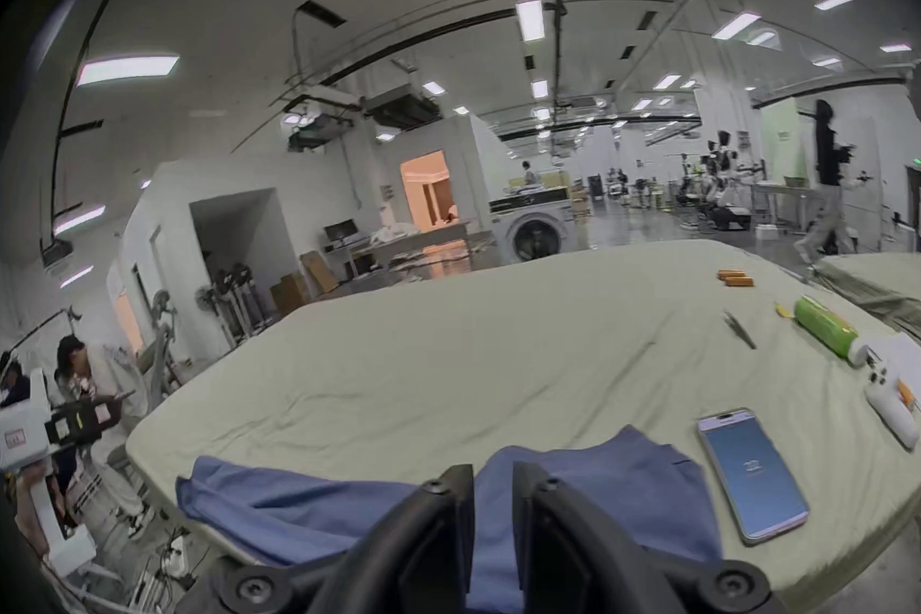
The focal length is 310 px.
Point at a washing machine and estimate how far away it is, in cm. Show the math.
Pixel: (533, 224)
Edge pixels: (493, 232), (573, 215)
Span in the image = sqrt((573 - 493)^2 + (232 - 215)^2) = 82 px
Physical span: about 59.6 cm
Distance from the camera = focal length * physical span / span in the image = 310 * 59.6 / 82 = 225.3 cm
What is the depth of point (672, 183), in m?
6.368
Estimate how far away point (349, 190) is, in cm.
625.2
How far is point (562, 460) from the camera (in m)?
0.288
